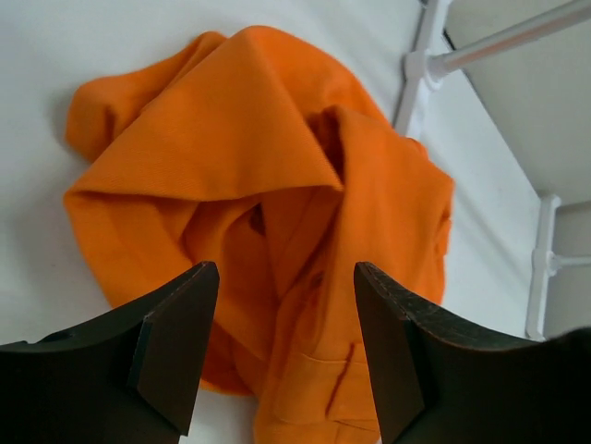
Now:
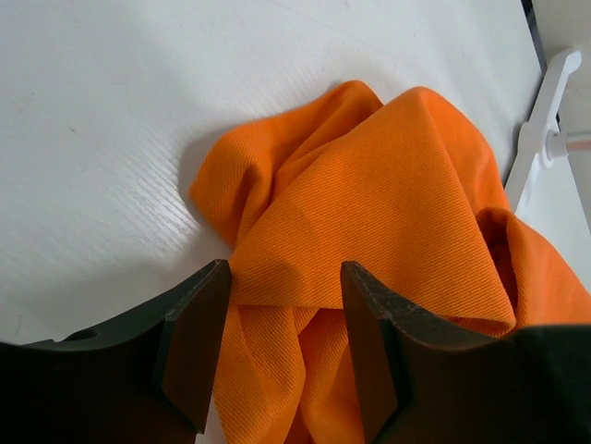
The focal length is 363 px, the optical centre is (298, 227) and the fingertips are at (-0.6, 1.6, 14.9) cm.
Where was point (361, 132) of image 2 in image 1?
[198, 68]
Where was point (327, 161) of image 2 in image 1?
[172, 93]
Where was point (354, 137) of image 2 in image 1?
[192, 73]
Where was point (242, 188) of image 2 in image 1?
[106, 124]
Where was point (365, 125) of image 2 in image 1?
[203, 62]
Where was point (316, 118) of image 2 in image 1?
[178, 68]
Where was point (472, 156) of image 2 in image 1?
[321, 77]
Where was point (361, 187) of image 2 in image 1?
[201, 108]
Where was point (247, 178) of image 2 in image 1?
[108, 116]
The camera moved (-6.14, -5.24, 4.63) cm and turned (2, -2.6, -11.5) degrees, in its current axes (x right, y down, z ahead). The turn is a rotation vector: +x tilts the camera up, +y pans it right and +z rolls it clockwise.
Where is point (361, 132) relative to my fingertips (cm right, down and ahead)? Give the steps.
In image 1: (198, 68)
Lens distortion: small
Corrected for the turn = (198, 68) rotated by (-2, 2.6, 11.5) degrees = (248, 70)
Parallax in x = 248 − 361 = -113 px
Pixels from centre = 248 − 298 = -50 px
Depth = (focal length × move right − pixels from centre × move ahead) / parallax = (363 × (-6.14) − (-50) × 4.63) / (-113) = (-2228.82 − (-231.5)) / (-113) = -1997.32 / (-113) = 17.7 cm
Right of the camera = (x − centre x) × depth / focal length = (361 − 298) × 17.7 / 363 = 3.1 cm
Down from the camera = (y − centre y) × depth / focal length = (132 − 227) × 17.7 / 363 = -4.6 cm
Offset = (right, down, depth) − fingertips = (3.1, -4.6, 17.7) − (-0.6, 1.6, 14.9) = (3.7, -6.2, 2.8) cm
Is that point where the fingertips would close? no
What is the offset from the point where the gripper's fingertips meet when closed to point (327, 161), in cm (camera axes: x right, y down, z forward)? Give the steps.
In image 1: (172, 93)
Lens distortion: small
Corrected for the turn = (172, 93) rotated by (-2, 2.6, 11.5) degrees = (219, 89)
Parallax in x = 219 − 327 = -108 px
Pixels from centre = 219 − 298 = -79 px
Depth = (focal length × move right − pixels from centre × move ahead) / parallax = (363 × (-6.14) − (-79) × 4.63) / (-108) = (-2228.82 − (-365.77)) / (-108) = -1863.05 / (-108) = 17.3 cm
Right of the camera = (x − centre x) × depth / focal length = (327 − 298) × 17.3 / 363 = 1.4 cm
Down from the camera = (y − centre y) × depth / focal length = (161 − 227) × 17.3 / 363 = -3.1 cm
Offset = (right, down, depth) − fingertips = (1.4, -3.1, 17.3) − (-0.6, 1.6, 14.9) = (2.0, -4.7, 2.4) cm
Is that point where the fingertips would close? no
